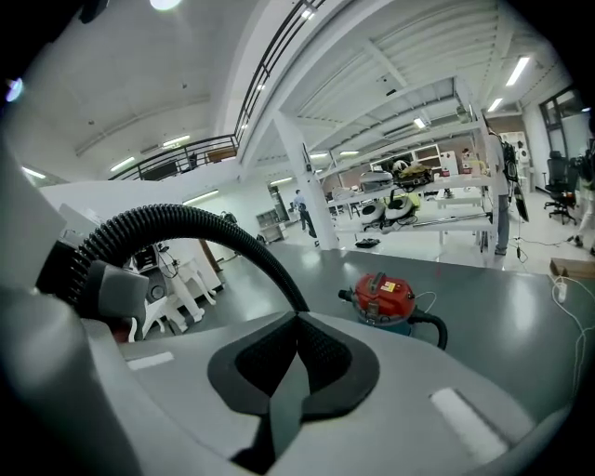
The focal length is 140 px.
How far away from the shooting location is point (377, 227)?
1.519 meters

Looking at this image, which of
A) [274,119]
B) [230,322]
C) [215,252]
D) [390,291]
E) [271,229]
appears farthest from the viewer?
[271,229]

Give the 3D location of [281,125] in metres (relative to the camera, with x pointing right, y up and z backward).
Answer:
(-0.242, 1.763, -1.798)

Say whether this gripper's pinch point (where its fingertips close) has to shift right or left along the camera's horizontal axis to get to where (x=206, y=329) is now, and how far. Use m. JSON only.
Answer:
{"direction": "left", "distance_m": 1.072}

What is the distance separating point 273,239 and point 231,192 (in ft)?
7.639

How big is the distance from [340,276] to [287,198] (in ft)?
16.502

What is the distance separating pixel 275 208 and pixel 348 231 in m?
4.162

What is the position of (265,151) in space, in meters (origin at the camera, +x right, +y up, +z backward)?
(-0.883, 2.524, -3.503)

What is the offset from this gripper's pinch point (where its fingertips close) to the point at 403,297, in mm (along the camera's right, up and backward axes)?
(476, -197, -411)

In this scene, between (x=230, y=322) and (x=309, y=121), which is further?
(x=309, y=121)

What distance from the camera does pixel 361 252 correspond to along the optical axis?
182.9cm

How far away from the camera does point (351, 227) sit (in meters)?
1.919

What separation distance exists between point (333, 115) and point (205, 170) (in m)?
3.575

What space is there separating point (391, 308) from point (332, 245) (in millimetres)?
1782

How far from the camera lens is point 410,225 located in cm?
119.0

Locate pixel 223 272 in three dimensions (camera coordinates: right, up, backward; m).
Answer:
(-1.840, -0.784, -3.273)

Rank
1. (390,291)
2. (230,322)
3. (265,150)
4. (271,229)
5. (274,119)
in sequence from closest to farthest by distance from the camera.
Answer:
(390,291) → (230,322) → (274,119) → (265,150) → (271,229)

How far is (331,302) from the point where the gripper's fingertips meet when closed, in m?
1.257

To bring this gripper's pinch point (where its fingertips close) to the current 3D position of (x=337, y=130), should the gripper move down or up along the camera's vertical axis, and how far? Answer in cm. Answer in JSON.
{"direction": "up", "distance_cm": 131.5}

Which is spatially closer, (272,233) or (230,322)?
(230,322)

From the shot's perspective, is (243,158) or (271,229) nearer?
(243,158)

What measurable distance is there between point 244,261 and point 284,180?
3900 mm

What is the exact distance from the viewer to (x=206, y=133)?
4.499m

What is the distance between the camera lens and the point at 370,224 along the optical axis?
63.44 inches

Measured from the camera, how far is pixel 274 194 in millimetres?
5593

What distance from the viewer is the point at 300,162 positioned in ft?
6.231

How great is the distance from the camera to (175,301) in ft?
4.796
